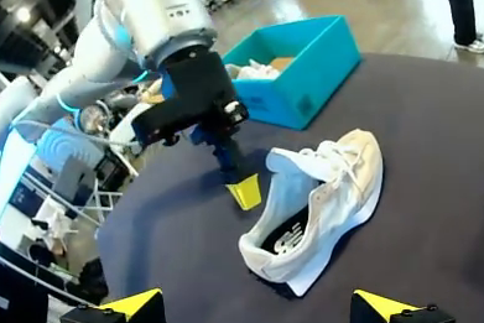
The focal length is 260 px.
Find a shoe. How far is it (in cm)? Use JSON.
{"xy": [322, 207], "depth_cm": 31.8}
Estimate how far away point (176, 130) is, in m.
0.241
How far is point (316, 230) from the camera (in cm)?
31.7
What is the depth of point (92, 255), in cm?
276.9
